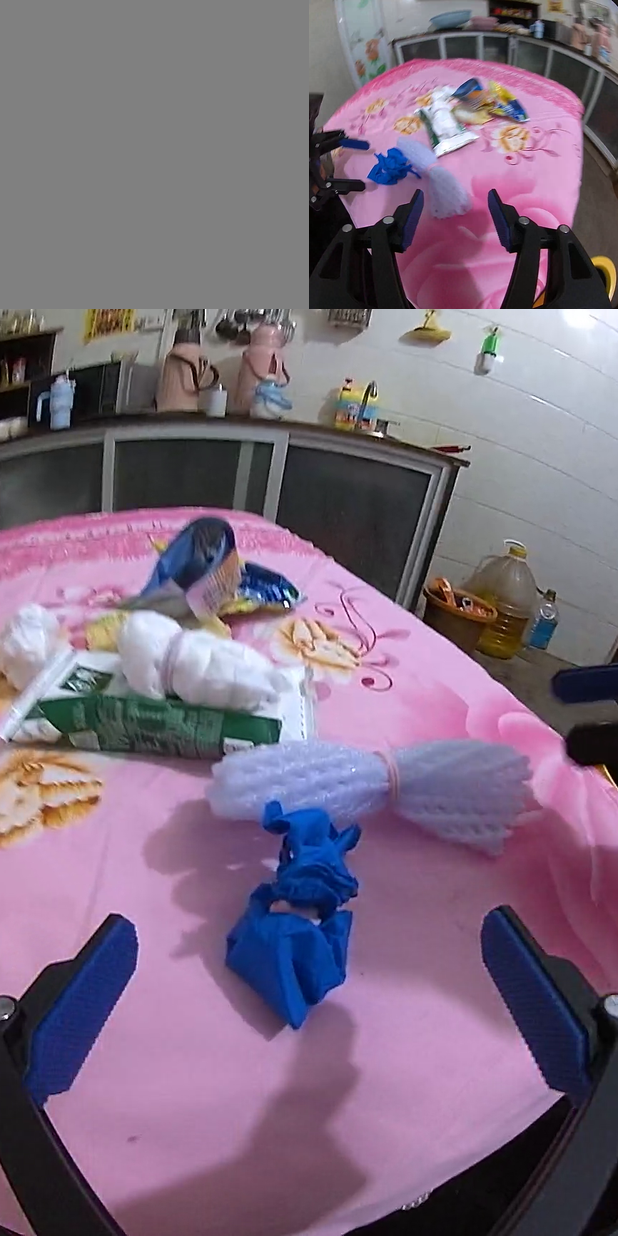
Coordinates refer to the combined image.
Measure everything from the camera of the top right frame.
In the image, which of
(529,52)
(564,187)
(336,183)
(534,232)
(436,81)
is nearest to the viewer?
(534,232)

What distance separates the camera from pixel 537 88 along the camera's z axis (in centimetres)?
45.9

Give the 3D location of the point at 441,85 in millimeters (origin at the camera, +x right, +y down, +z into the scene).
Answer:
(-76, -245, 471)

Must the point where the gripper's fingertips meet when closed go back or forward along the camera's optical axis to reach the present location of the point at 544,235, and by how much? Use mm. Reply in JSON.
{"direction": "back", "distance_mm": 62}

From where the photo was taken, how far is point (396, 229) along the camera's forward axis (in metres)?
0.07

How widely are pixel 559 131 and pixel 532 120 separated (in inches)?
2.99

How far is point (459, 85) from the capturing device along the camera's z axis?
1.525 ft

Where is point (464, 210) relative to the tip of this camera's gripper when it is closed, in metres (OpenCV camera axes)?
(0.008, 0.038, 0.057)

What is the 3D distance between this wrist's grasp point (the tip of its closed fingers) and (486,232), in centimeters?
8.4

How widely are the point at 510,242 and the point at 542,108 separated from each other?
1.347 ft

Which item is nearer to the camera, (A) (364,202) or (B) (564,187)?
(A) (364,202)

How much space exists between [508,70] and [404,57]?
1270mm

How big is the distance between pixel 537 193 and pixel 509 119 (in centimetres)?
18.6

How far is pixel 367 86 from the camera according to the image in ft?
1.75

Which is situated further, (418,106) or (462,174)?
(418,106)

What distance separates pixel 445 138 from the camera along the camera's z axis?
0.25 meters

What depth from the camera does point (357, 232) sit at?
0.198ft

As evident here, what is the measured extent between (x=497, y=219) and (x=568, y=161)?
0.25m

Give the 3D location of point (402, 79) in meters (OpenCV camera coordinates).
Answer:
(-0.261, -0.326, 0.538)

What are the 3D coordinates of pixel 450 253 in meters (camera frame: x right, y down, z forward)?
(-0.014, 0.121, 0.149)

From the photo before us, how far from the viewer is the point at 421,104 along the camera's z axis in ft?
1.27

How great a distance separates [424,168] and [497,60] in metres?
1.97

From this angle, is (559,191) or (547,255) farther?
(559,191)

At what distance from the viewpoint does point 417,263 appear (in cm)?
13.9

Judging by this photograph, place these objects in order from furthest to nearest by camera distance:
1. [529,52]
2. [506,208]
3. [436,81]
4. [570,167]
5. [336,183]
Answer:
1. [529,52]
2. [436,81]
3. [570,167]
4. [336,183]
5. [506,208]

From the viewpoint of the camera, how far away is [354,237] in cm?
5.4

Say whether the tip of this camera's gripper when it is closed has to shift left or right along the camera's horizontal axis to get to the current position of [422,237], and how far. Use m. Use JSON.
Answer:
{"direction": "left", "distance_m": 0.047}
